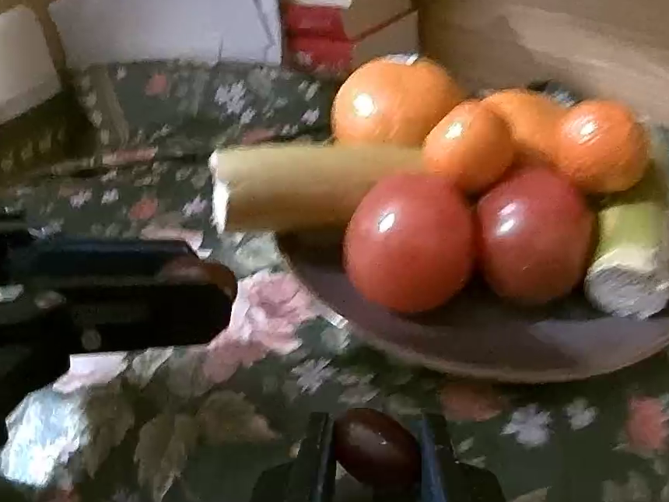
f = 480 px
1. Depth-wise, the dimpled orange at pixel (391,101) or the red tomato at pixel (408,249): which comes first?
The red tomato
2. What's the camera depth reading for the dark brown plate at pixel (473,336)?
Approximately 16.1 centimetres
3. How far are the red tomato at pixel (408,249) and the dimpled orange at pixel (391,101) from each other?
Approximately 8.9 centimetres
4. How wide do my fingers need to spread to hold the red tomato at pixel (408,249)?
Approximately 4.4 centimetres
